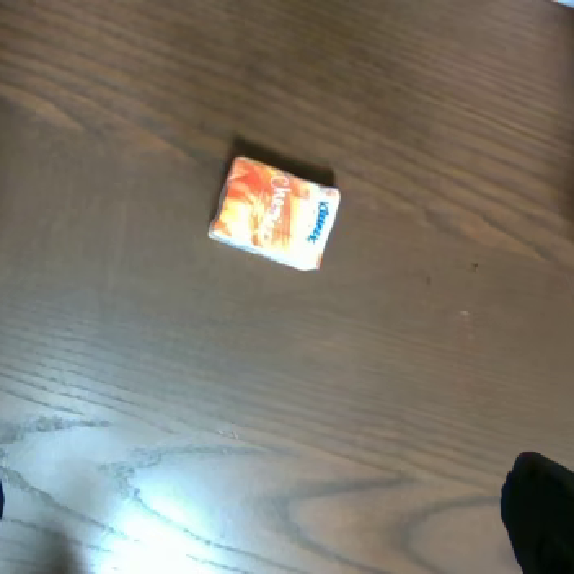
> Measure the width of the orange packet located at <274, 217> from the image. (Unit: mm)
Roughly 72 millimetres.
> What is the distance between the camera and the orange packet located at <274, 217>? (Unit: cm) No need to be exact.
It's about 33 centimetres away.
